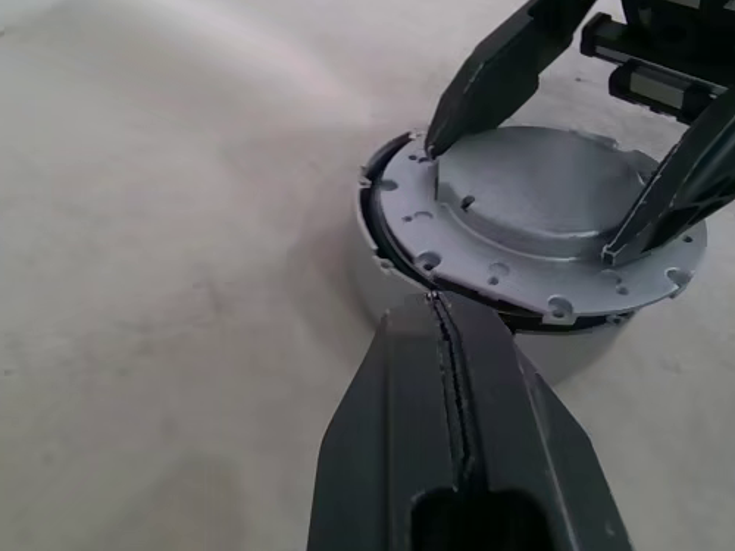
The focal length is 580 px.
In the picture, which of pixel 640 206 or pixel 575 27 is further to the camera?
pixel 575 27

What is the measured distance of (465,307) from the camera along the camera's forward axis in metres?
0.083

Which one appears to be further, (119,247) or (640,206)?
(119,247)

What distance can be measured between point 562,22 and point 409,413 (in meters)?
0.162

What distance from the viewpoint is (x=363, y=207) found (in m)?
0.172

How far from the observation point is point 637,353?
0.578ft

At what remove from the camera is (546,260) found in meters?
0.147

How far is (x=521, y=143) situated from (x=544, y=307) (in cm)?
6.4

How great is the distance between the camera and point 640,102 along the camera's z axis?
0.592ft

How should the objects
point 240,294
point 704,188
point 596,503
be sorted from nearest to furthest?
point 596,503
point 704,188
point 240,294

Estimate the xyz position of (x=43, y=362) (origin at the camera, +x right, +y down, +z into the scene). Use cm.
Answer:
(-8.2, 2.2, 15.1)

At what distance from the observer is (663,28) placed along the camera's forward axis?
0.529 ft

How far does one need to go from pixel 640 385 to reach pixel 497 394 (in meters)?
0.123

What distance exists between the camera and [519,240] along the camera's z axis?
148mm

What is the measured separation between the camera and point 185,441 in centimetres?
14.2

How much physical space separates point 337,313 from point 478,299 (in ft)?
0.159

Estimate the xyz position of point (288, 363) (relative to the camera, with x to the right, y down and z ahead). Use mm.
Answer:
(-21, 24, 161)

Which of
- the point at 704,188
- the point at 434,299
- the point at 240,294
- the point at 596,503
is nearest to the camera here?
the point at 596,503

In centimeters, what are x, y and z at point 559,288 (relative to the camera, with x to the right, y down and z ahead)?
(4.6, 0.3, 14.1)

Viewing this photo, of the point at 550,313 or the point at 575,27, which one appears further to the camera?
the point at 575,27

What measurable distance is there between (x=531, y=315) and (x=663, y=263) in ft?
0.128

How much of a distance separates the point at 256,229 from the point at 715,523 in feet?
0.499

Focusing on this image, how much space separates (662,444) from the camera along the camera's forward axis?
157 mm
